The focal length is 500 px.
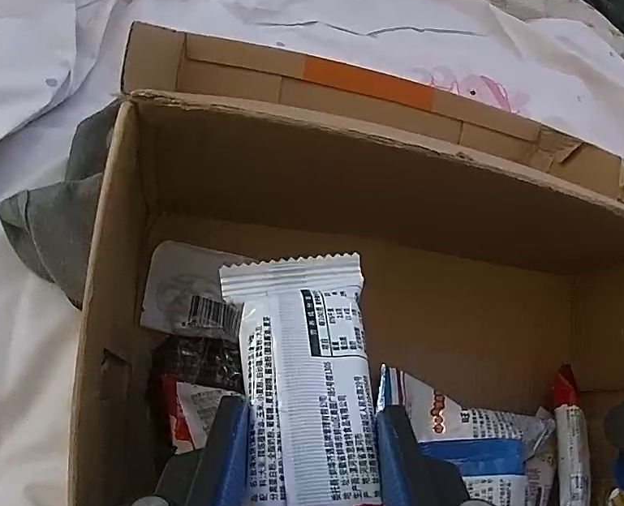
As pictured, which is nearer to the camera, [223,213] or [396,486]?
[396,486]

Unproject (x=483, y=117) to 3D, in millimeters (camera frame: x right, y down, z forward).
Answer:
(131, -106, 362)

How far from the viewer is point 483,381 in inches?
10.63

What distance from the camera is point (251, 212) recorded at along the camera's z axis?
244 mm

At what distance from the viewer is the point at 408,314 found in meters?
0.27

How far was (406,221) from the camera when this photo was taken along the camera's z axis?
0.24m

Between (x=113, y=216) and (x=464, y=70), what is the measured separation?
0.51 metres

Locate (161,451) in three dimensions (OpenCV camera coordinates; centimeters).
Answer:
(-6.9, 9.0, 20.9)

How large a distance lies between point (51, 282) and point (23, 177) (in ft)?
0.31

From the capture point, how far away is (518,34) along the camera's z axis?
697mm

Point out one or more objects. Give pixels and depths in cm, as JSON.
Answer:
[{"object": "white-and-red snack packet", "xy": [307, 355], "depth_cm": 12.7}, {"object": "open cardboard box", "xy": [389, 151], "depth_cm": 17.9}]

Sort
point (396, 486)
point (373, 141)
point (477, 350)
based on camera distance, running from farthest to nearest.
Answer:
point (477, 350) > point (373, 141) > point (396, 486)

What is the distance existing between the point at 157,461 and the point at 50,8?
0.38 meters

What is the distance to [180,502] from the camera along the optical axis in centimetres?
8.0

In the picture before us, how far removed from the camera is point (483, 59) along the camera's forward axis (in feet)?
2.02

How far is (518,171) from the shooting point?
0.614 ft

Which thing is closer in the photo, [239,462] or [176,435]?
[239,462]

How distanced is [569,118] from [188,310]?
0.54 meters
